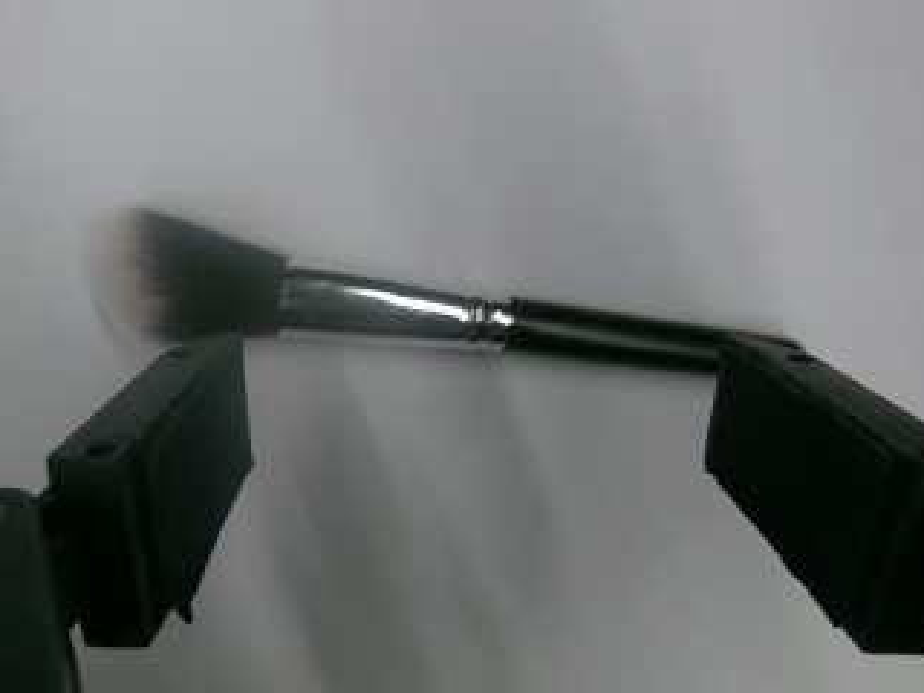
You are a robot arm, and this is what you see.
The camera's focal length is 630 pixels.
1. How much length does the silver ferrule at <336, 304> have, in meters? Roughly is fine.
0.05 meters
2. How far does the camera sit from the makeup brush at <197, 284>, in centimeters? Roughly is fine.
11 centimeters
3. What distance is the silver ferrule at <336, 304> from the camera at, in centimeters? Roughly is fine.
12 centimeters
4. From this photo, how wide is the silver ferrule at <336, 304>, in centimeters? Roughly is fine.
1 centimeter
